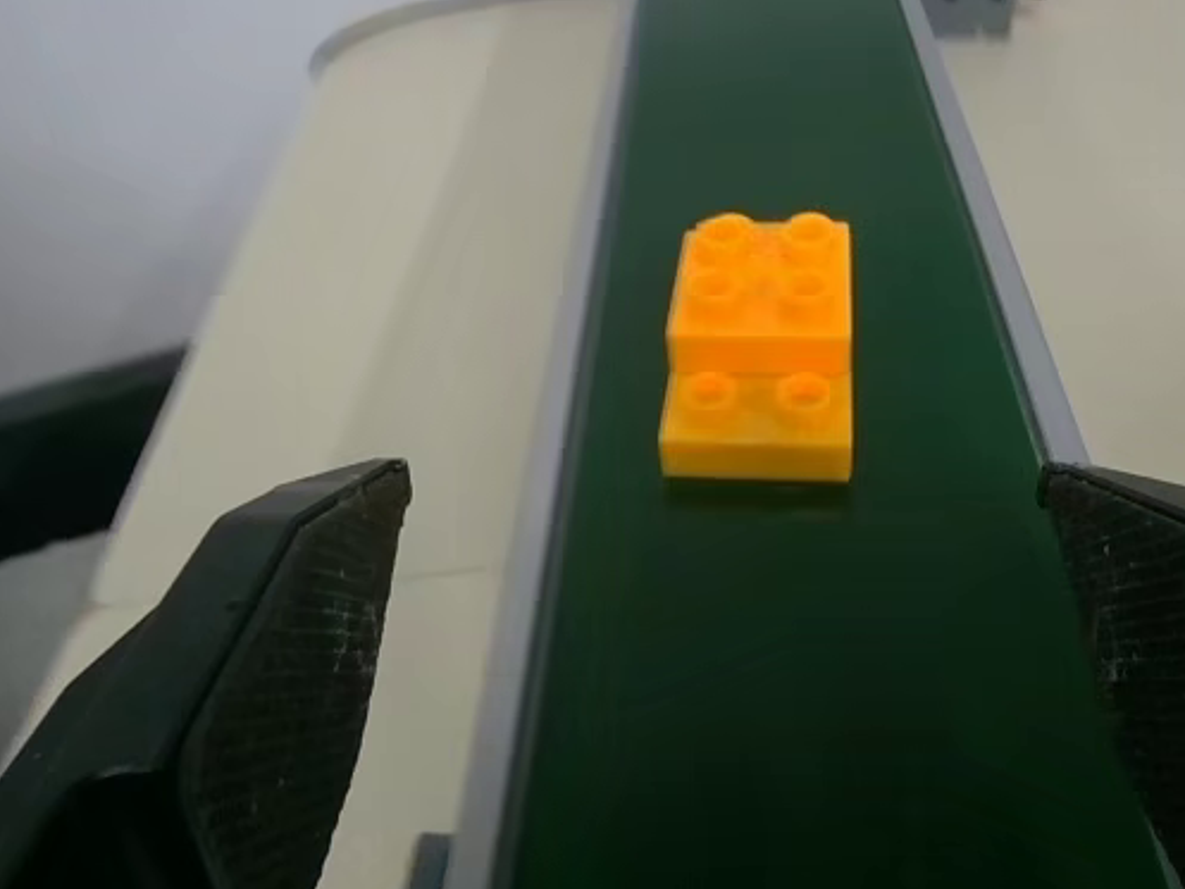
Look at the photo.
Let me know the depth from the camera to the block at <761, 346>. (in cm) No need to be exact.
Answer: 14 cm.
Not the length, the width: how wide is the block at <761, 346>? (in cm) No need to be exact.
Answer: 3 cm.
